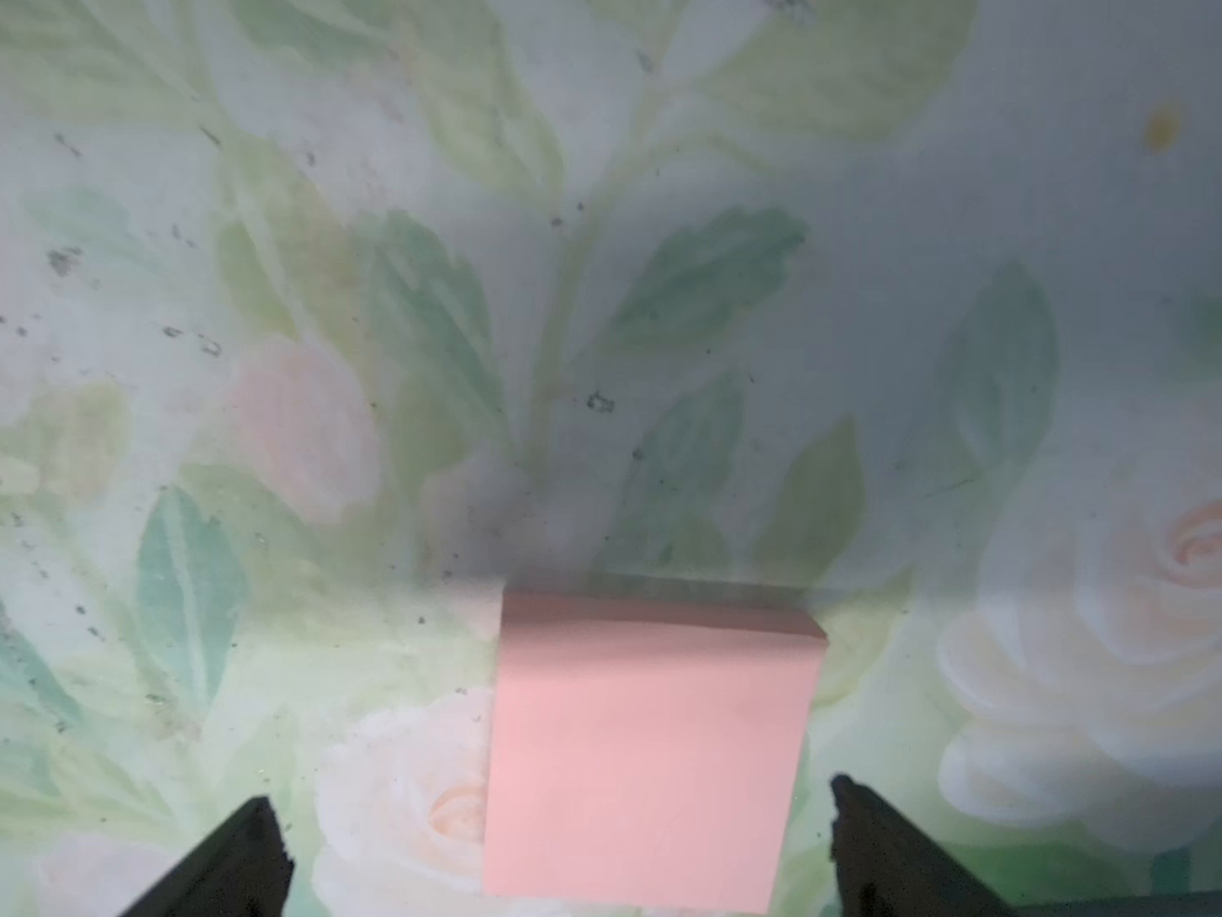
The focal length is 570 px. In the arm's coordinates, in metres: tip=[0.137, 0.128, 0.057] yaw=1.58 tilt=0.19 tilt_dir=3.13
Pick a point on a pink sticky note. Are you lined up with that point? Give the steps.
Pink sticky note: pixel (649, 715)
Where the gripper would land: (546, 670)
Offset right in the picture ≈ 0.025 m
Offset up in the picture ≈ -0.011 m
Picture right, in the arm's axes = (cos(yaw), sin(yaw)) = (cos(1.58), sin(1.58)) = (-0.009, 1.000)
Picture up, in the arm's axes = (-sin(yaw), cos(yaw)) = (-1.000, -0.009)
Move = offset right · picture right + offset up · picture up = 0.025 · (-0.009, 1.000) + (-0.011) · (-1.000, -0.009) = (0.011, 0.025) m
Goal = tip + move = (0.137, 0.128) + (0.011, 0.025) = (0.148, 0.153) m
Length of the move = √(0.011² + 0.025²) = 0.027 m
Lined up (within 0.02 m)? 0.027 ≥ 0.02, so no
